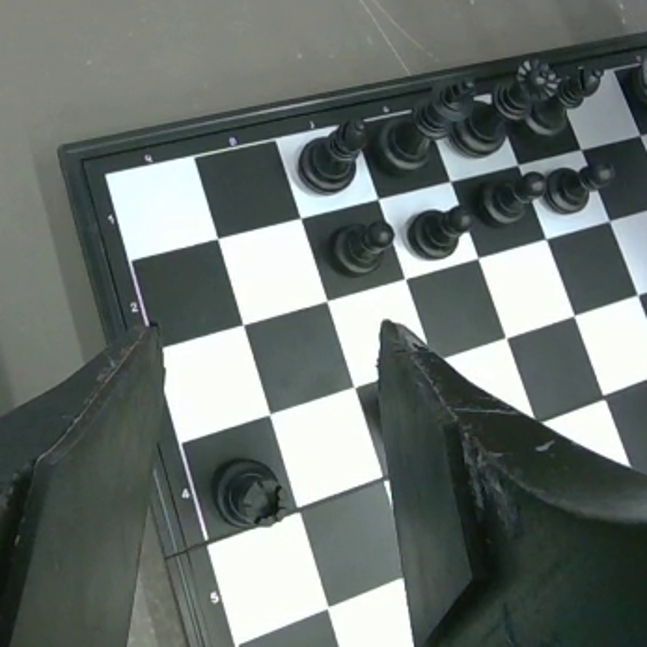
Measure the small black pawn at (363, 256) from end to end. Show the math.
True size ≈ 2.1 cm
Endpoints: (363, 224), (363, 275)
Apparent size = 275 − 224 = 51 px
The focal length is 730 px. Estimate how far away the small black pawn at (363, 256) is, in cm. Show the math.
Distance from the camera = focal length × true size ÷ apparent size = 730 × 2.1 ÷ 51 = 30.1 cm
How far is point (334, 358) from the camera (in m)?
0.287
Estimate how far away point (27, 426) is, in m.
0.092
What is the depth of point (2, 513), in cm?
6.4
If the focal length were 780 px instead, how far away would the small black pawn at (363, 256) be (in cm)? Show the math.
Distance from the camera = focal length × true size ÷ apparent size = 780 × 2.1 ÷ 51 = 32.1 cm
